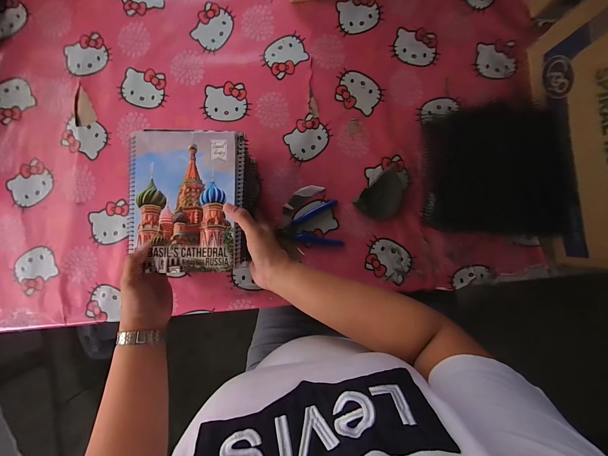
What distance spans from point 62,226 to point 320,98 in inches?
20.94

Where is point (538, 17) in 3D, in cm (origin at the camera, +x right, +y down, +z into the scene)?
(43.4, -38.9, 48.9)

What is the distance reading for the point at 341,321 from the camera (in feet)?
1.15

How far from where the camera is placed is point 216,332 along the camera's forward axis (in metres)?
1.14

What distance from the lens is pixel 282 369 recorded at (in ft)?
0.96

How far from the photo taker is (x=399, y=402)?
222 millimetres

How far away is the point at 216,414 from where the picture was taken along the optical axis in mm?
255

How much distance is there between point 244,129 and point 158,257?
10.73 inches

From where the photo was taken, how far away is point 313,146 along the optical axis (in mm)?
490

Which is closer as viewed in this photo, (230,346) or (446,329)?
(446,329)

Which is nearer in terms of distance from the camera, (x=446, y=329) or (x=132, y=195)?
(x=446, y=329)

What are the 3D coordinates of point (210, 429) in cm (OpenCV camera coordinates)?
(-8.4, 18.0, 23.7)

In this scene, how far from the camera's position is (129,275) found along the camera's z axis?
1.142 ft

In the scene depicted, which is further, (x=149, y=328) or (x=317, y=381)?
(x=149, y=328)

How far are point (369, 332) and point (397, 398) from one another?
111mm

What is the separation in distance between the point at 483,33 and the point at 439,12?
0.296 feet

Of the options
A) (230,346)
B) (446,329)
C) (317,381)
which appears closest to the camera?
(317,381)

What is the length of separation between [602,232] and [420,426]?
1.533 ft

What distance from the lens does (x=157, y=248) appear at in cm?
37.1

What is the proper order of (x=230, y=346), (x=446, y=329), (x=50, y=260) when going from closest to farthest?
(x=446, y=329)
(x=50, y=260)
(x=230, y=346)

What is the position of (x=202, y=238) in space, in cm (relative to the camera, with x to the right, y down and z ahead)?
(-14.2, 1.5, 37.2)

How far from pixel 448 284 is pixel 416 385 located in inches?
11.61

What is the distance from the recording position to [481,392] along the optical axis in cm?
22.6
